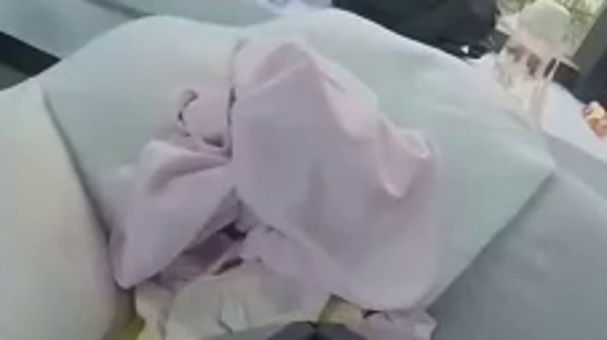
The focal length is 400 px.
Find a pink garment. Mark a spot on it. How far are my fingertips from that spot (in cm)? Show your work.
Where the fingertips would meet: pixel (335, 321), depth ≈ 11.0 cm
Pink garment: pixel (282, 159), depth ≈ 36.1 cm
Forward = object depth − fingertip depth = 36.1 − 11.0 = 25.1 cm
Right of the fingertips ≈ -3.1 cm
Down from the fingertips ≈ -3.2 cm
Total distance = √(forward² + right² + down²) = √(25.1² + (-3.1)² + (-3.2)²) = 25.5 cm
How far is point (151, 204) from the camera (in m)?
0.333
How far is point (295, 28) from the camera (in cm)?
54.2
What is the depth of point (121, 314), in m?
0.349
